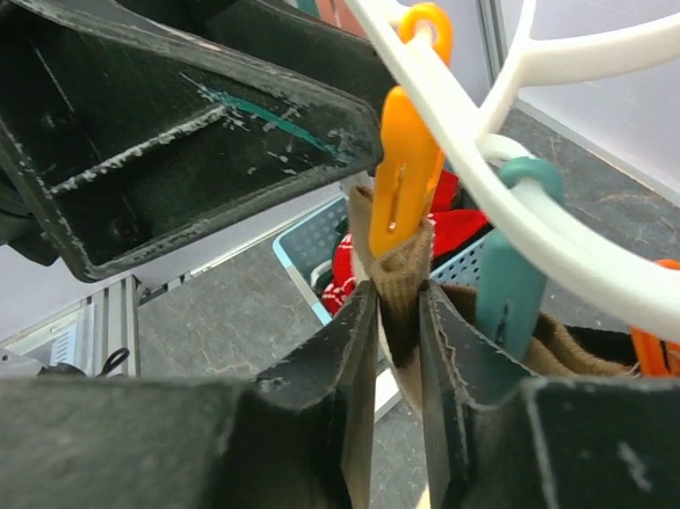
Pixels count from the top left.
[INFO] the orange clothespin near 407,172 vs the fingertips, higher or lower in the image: higher
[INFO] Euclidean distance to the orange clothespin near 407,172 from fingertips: 5 centimeters
